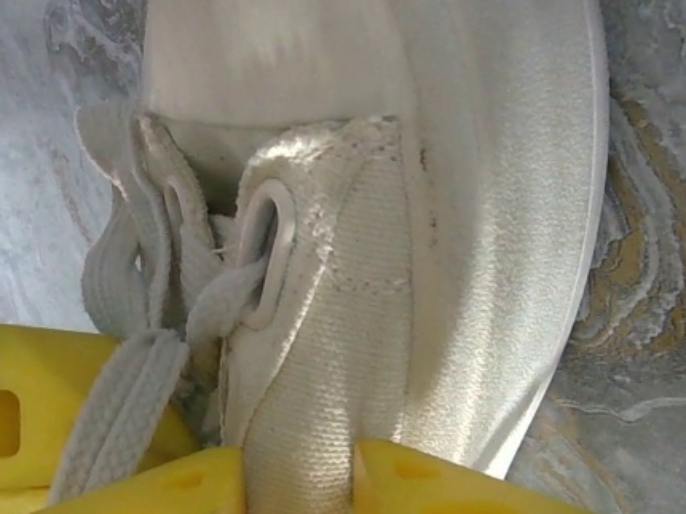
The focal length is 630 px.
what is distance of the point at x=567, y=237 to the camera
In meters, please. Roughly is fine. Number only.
0.10
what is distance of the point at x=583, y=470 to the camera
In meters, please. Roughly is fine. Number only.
0.12
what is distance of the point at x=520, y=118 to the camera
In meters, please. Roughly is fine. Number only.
0.08
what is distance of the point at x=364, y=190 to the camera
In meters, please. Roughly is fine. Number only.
0.08
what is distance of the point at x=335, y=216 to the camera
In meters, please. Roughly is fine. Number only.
0.08
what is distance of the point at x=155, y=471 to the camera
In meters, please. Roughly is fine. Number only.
0.08
